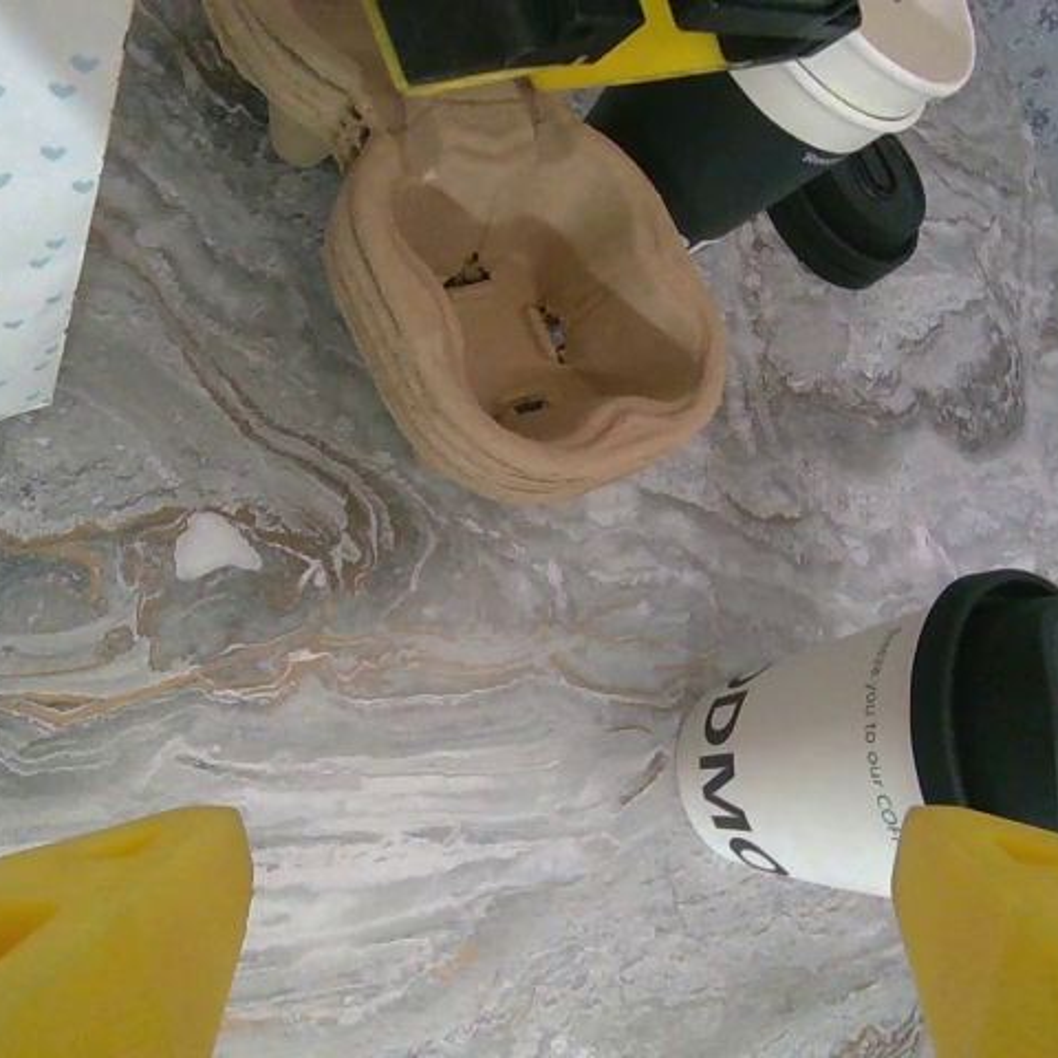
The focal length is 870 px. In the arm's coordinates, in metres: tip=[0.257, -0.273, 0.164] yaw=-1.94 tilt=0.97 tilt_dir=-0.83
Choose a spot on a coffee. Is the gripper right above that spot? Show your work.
Coffee: pixel (836, 752)
Going straight down, the gripper lands at: (246, 866)
Gap right in the image ≈ 0.124 m
Gap up in the image ≈ 0.028 m
Image right, in the arm's axes = (cos(yaw), sin(yaw)) = (cos(-1.94), sin(-1.94)) = (-0.361, -0.933)
Image up, in the arm's axes = (-sin(yaw), cos(yaw)) = (0.933, -0.361)
Move = gap right · image right + gap up · image up = 0.124 · (-0.361, -0.933) + 0.028 · (0.933, -0.361) = (-0.019, -0.126) m
Target = tip + move = (0.257, -0.273) + (-0.019, -0.126) = (0.238, -0.399) m
Length of the move = √((-0.019)² + (-0.126)²) = 0.127 m
Lined up (within 0.02 m)? 0.127 ≥ 0.02, so no
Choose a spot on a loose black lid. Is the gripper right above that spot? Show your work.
Loose black lid: pixel (847, 210)
Going straight down, the gripper lands at: (246, 866)
Gap right in the image ≈ 0.214 m
Gap up in the image ≈ 0.274 m
Image right, in the arm's axes = (cos(yaw), sin(yaw)) = (cos(-1.94), sin(-1.94)) = (-0.361, -0.933)
Image up, in the arm's axes = (-sin(yaw), cos(yaw)) = (0.933, -0.361)
Move = gap right · image right + gap up · image up = 0.214 · (-0.361, -0.933) + 0.274 · (0.933, -0.361) = (0.178, -0.299) m
Target = tip + move = (0.257, -0.273) + (0.178, -0.299) = (0.435, -0.572) m
Length of the move = √(0.178² + (-0.299)²) = 0.348 m
Lined up (within 0.02 m)? 0.348 ≥ 0.02, so no
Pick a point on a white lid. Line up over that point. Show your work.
White lid: pixel (792, 113)
Going straight down, the gripper lands at: (246, 866)
Gap right in the image ≈ 0.102 m
Gap up in the image ≈ 0.205 m
Image right, in the arm's axes = (cos(yaw), sin(yaw)) = (cos(-1.94), sin(-1.94)) = (-0.361, -0.933)
Image up, in the arm's axes = (-sin(yaw), cos(yaw)) = (0.933, -0.361)
Move = gap right · image right + gap up · image up = 0.102 · (-0.361, -0.933) + 0.205 · (0.933, -0.361) = (0.154, -0.169) m
Target = tip + move = (0.257, -0.273) + (0.154, -0.169) = (0.411, -0.442) m
Length of the move = √(0.154² + (-0.169)²) = 0.229 m
Lined up to begin with (within 0.02 m)? 0.229 ≥ 0.02, so no
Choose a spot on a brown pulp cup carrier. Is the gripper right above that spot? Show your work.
Brown pulp cup carrier: pixel (530, 309)
Going straight down, the gripper lands at: (246, 866)
Gap right in the image ≈ 0.058 m
Gap up in the image ≈ 0.165 m
Image right, in the arm's axes = (cos(yaw), sin(yaw)) = (cos(-1.94), sin(-1.94)) = (-0.361, -0.933)
Image up, in the arm's axes = (-sin(yaw), cos(yaw)) = (0.933, -0.361)
Move = gap right · image right + gap up · image up = 0.058 · (-0.361, -0.933) + 0.165 · (0.933, -0.361) = (0.133, -0.114) m
Target = tip + move = (0.257, -0.273) + (0.133, -0.114) = (0.390, -0.387) m
Length of the move = √(0.133² + (-0.114)²) = 0.175 m
Lined up (within 0.02 m)? 0.175 ≥ 0.02, so no
